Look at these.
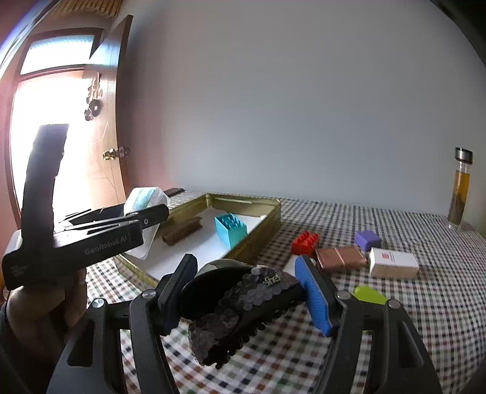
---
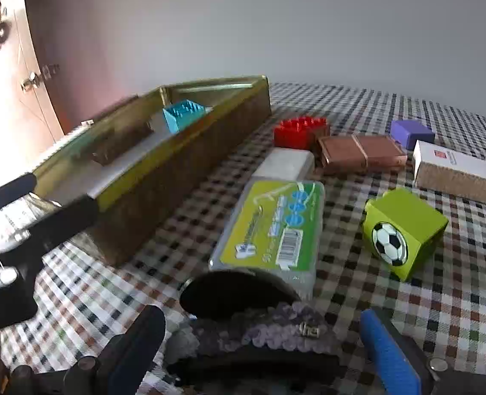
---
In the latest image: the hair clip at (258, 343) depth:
3.3 inches.
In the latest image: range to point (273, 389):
3.5 inches.
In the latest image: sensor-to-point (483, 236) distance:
4.9 inches.
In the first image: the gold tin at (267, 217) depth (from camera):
11.9 inches.
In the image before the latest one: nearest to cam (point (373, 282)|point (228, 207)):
Point (373, 282).
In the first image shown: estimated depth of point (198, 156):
26.5 inches.
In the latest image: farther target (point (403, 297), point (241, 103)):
Point (241, 103).
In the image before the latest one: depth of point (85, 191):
45.6 inches.
